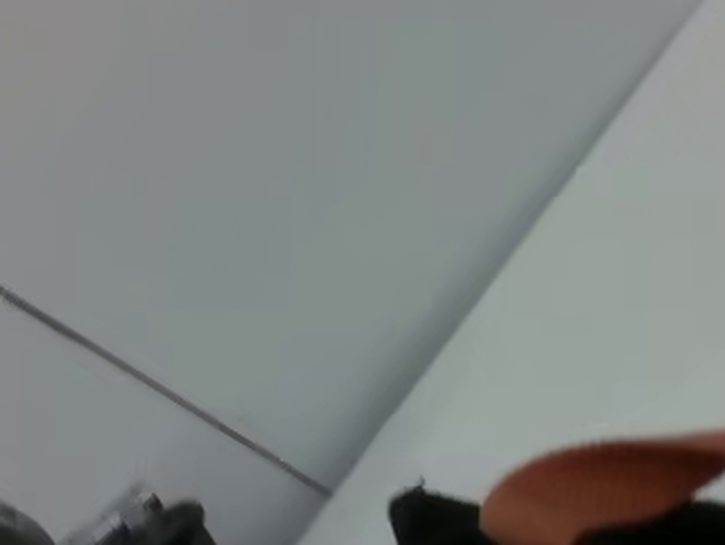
1. Depth of the surface at 500,37 from the viewer?
A. 490 mm B. 790 mm
B
2. Depth of the surface at 229,500 from the viewer?
A. 808 mm B. 420 mm
A
3. Depth of the surface at 403,130 from the viewer?
A. 785 mm B. 555 mm
A
4. Depth of the surface at 44,342 from the viewer?
A. 2337 mm B. 4127 mm C. 1323 mm D. 749 mm
D
5. Depth of the surface at 581,118 from the viewer?
A. 818 mm B. 1345 mm
A
